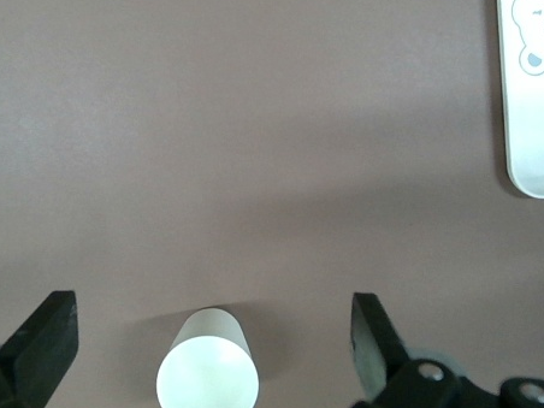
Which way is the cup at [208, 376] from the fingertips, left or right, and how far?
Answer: From here, 1.6 cm left.
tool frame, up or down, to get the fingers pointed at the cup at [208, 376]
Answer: It's down in the gripper's frame.
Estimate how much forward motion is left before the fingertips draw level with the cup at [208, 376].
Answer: The cup at [208, 376] is 17.2 cm ahead.
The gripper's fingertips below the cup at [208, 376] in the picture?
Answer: No.
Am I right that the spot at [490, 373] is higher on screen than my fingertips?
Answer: No.
